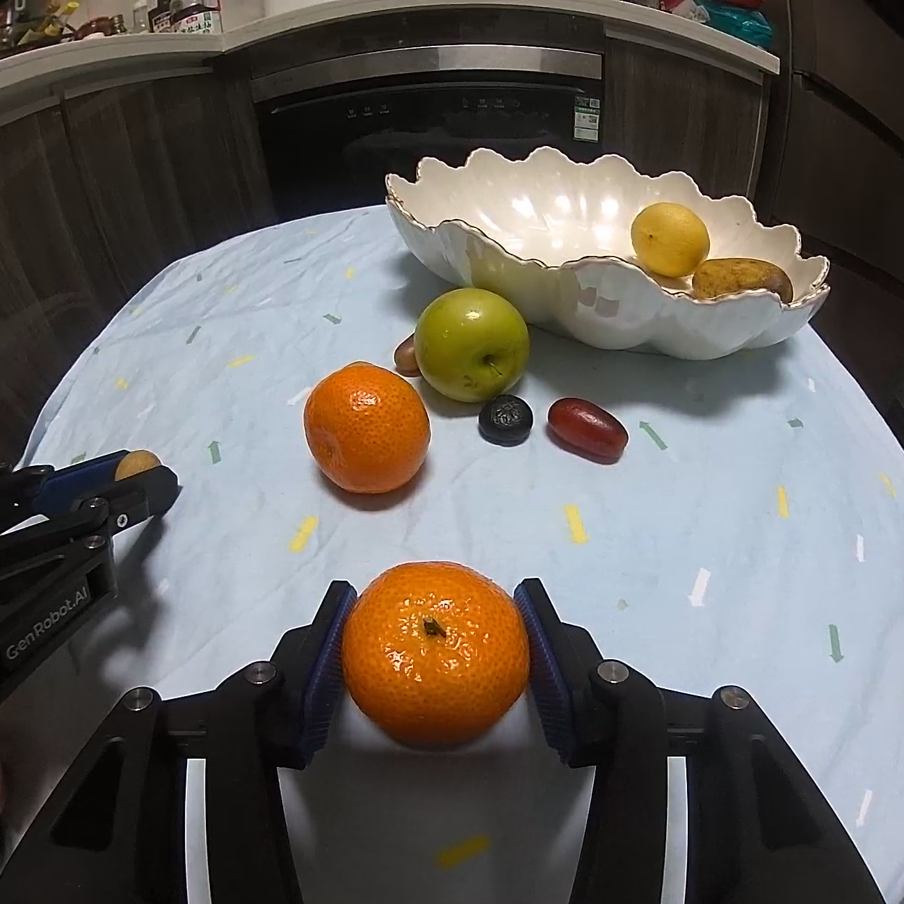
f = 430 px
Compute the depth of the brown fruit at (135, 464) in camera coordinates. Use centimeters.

Depth: 14.8 centimeters.

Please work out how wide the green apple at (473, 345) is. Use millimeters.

Best guess: 47 millimeters.

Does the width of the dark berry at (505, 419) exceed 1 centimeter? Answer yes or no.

yes

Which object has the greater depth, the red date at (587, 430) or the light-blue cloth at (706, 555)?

the red date

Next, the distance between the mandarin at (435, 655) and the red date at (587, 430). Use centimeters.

Around 10.8 centimeters, point to point.

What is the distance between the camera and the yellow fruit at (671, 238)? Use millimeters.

209 millimeters.

